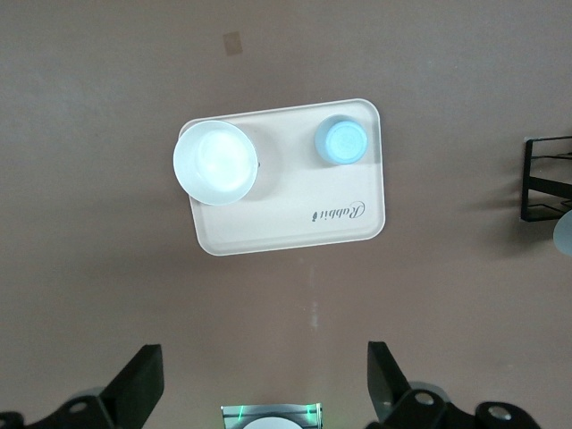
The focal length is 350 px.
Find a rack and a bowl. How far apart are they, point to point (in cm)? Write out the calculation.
Rack: at (544, 180), depth ≈ 49.7 cm
Bowl: at (215, 163), depth ≈ 52.4 cm
Difference across the image ≈ 48.2 cm
Depth difference = 52.4 - 49.7 = 2.7 cm
Distance = sqrt(difference across the image^2 + depth difference^2) = sqrt(48.2^2 + 2.7^2) = 48.3 cm
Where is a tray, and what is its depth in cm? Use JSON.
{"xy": [294, 222], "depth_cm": 56.6}
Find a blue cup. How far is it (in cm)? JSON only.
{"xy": [343, 141], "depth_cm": 44.5}
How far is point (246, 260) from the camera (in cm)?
58.5
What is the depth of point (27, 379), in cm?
65.3
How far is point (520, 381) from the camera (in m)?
0.643
